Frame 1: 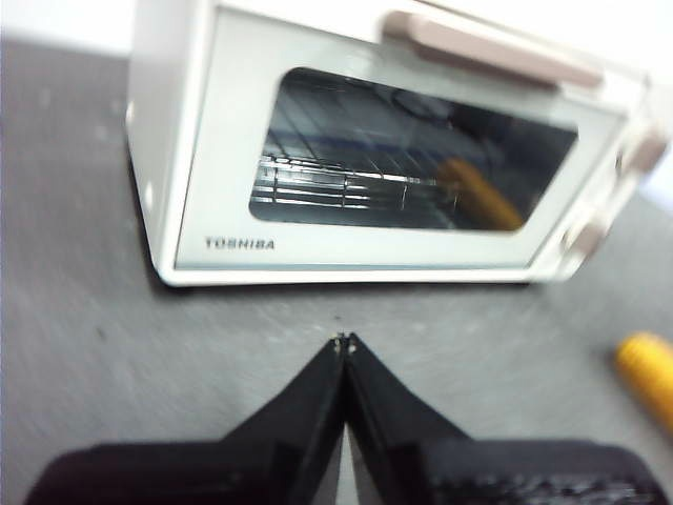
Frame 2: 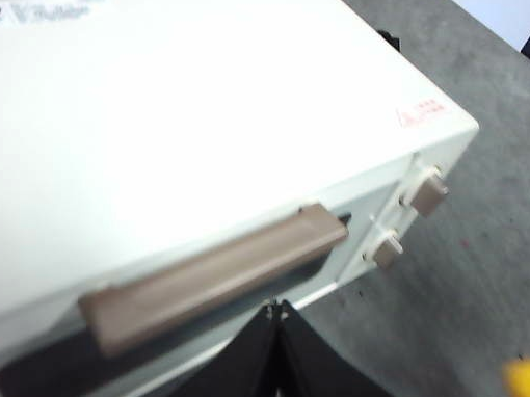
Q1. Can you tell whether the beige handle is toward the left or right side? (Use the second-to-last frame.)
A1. right

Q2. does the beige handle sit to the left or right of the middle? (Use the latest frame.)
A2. left

